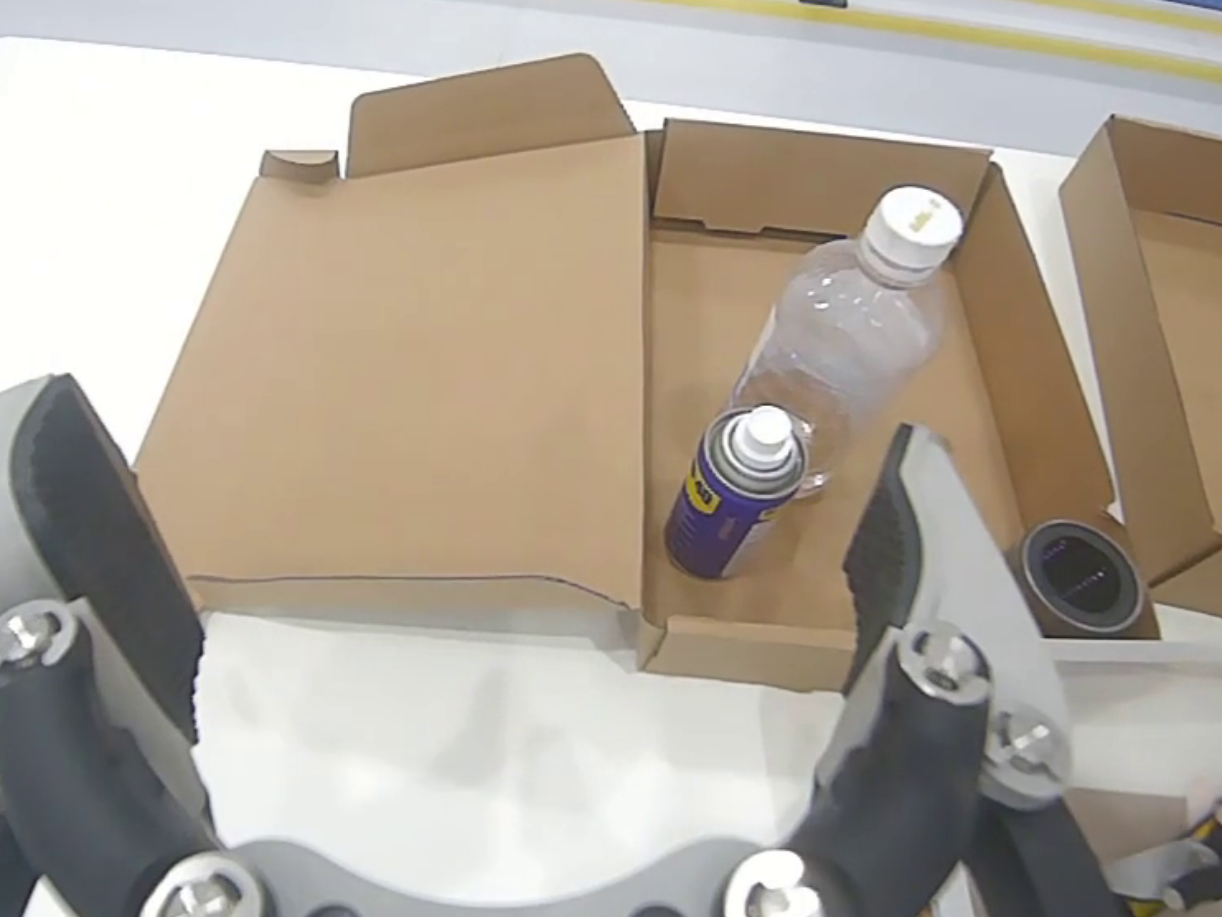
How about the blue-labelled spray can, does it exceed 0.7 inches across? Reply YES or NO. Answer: YES
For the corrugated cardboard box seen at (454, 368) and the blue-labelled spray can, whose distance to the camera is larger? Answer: The corrugated cardboard box
